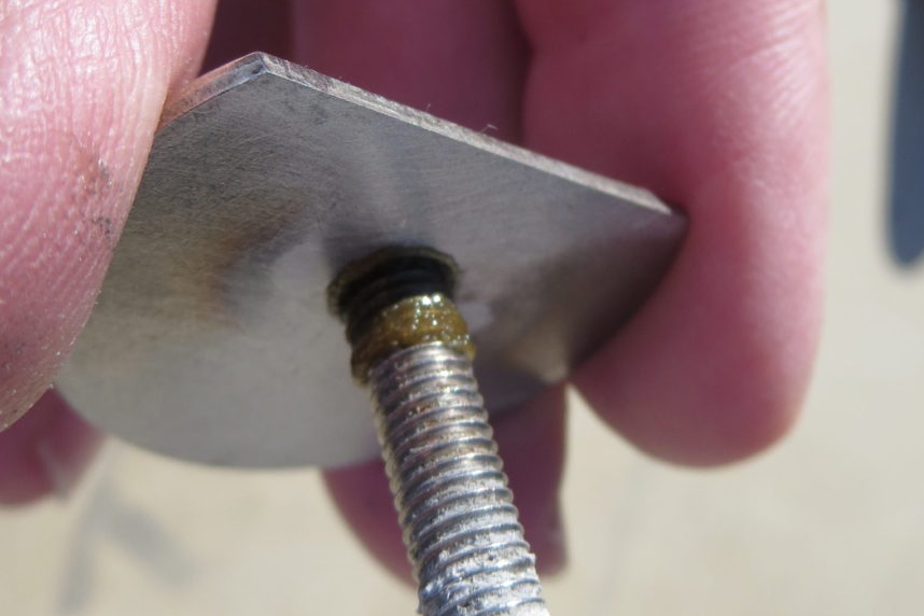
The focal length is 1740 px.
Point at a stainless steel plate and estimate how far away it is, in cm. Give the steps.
Position in the image: (287, 236)
Endpoints: (96, 310), (682, 217)
Size in the image = sqrt((682 - 96)**2 + (310 - 217)**2) = 593 px
Physical size ~ 3.7 cm
Depth = focal length * physical size / size in the image = 1740 * 3.7 / 593 = 10.9 cm
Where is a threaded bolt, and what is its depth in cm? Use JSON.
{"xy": [456, 511], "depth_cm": 10.4}
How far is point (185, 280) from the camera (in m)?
0.10
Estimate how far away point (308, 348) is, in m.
0.12
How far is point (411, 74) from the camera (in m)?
0.14
